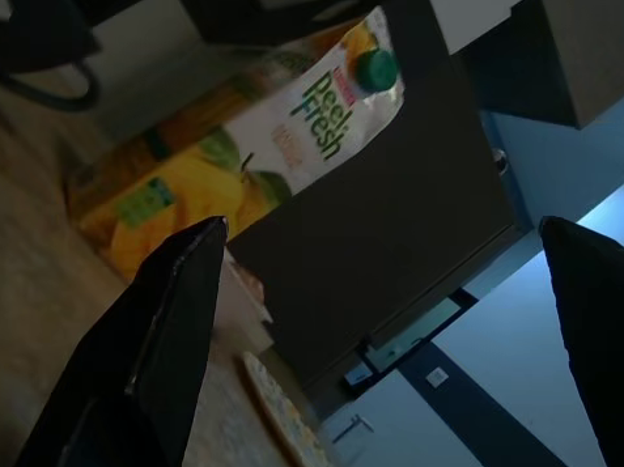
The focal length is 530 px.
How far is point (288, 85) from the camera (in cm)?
31.9
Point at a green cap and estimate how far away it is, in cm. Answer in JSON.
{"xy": [377, 71], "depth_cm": 35.8}
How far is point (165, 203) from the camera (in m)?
0.300
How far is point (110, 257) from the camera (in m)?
0.288
